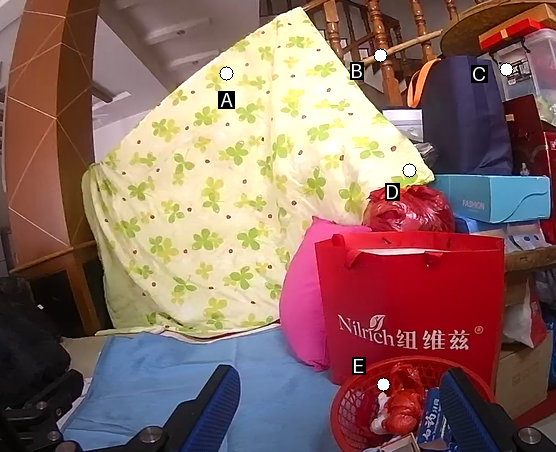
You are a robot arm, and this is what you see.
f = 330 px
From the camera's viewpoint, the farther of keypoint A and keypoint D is keypoint A.
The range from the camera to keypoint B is 56.7 in.
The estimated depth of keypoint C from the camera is 33.2 in.
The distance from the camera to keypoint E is 18.9 in.
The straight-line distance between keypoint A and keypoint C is 46.4 in.
